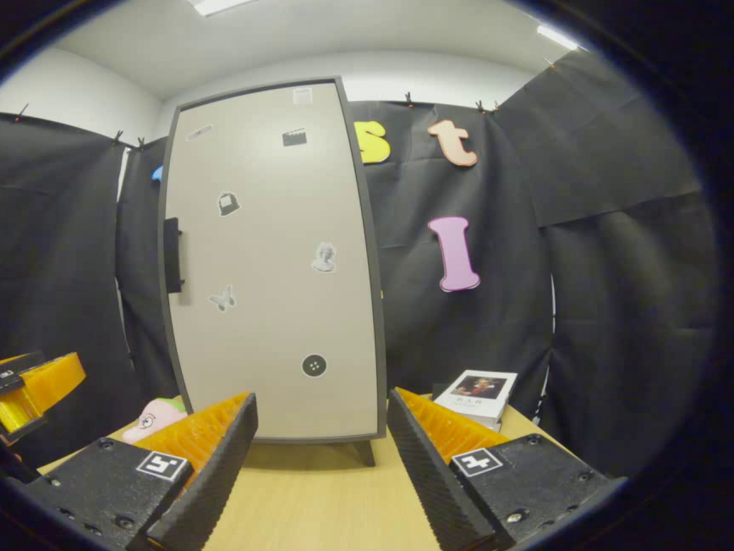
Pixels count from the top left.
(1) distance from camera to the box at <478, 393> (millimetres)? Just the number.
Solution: 571
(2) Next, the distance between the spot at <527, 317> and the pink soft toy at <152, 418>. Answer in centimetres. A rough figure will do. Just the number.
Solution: 126
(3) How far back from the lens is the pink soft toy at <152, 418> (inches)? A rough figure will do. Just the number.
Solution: 18
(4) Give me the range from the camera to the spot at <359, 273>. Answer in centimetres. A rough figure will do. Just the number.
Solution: 41
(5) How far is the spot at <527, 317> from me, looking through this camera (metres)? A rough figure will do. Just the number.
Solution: 0.86
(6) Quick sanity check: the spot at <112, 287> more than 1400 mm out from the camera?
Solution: no
